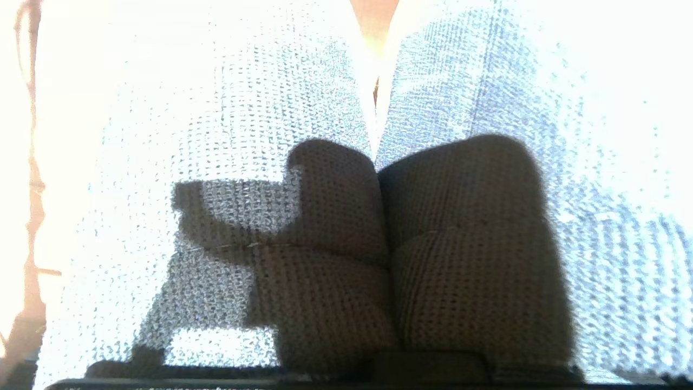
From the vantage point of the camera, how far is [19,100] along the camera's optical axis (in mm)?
453

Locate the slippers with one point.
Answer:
[303, 91]

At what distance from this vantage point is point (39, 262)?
47.7cm

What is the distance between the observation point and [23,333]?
488mm

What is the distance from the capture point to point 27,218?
0.470m

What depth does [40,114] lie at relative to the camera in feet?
1.495

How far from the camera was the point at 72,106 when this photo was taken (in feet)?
1.495

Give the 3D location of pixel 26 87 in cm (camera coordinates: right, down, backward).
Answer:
(-42.1, -14.0, -45.2)

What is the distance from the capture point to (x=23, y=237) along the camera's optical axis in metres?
0.473

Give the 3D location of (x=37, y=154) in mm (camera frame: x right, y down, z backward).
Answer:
(-416, -54, -461)

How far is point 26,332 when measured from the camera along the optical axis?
0.488 metres
